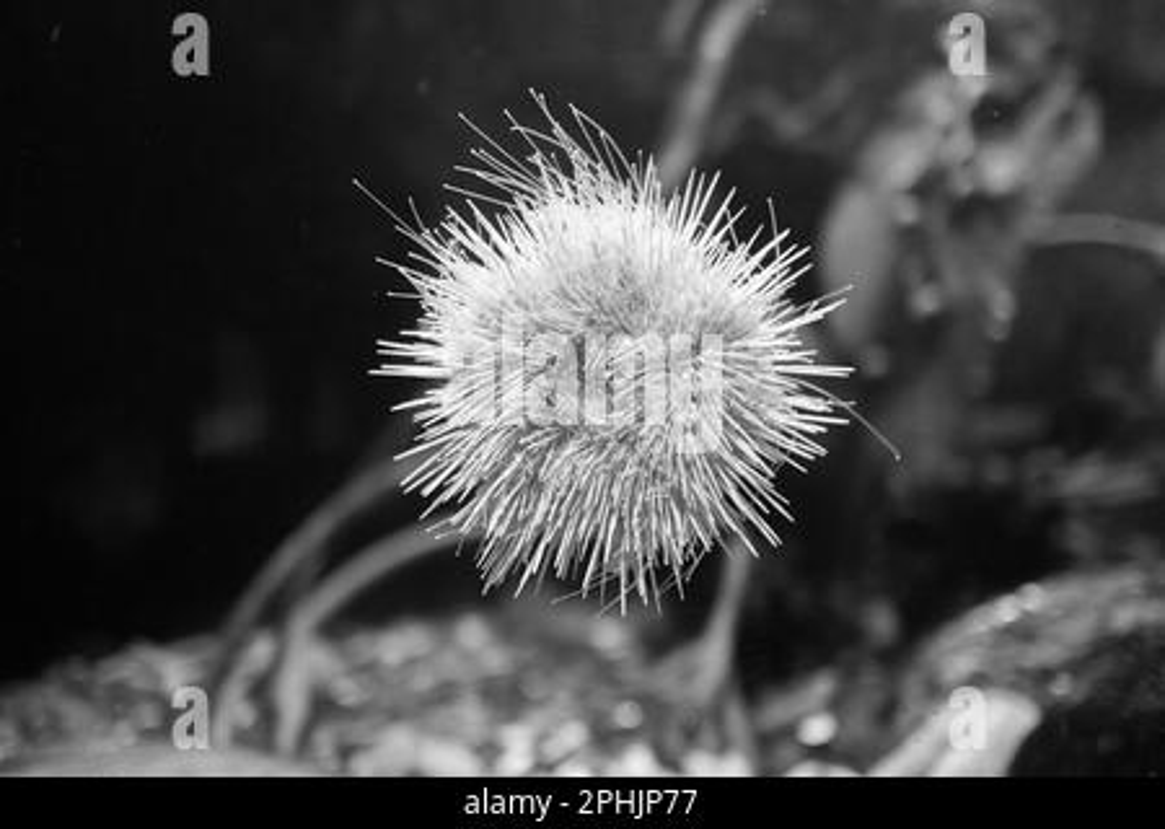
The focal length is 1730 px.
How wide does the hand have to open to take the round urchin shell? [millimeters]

70 mm

